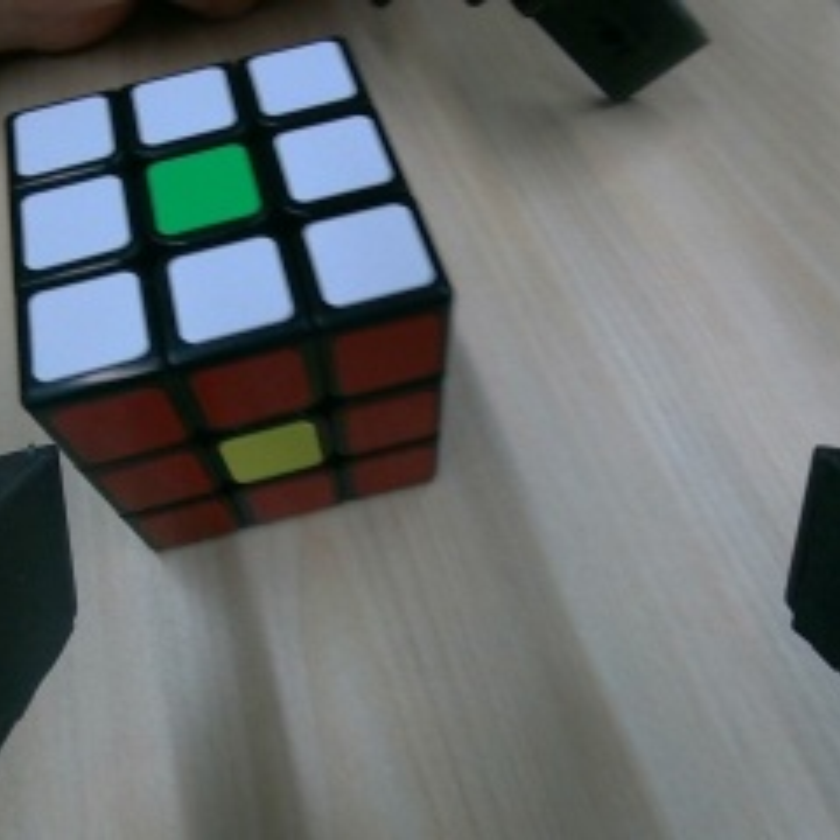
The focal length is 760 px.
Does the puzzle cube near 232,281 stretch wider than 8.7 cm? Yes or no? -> no
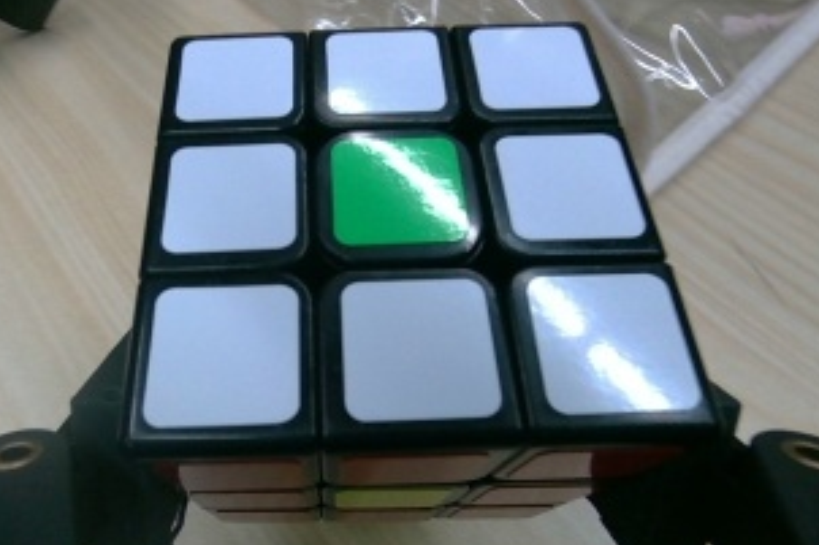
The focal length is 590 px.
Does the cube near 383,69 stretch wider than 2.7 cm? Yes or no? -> no
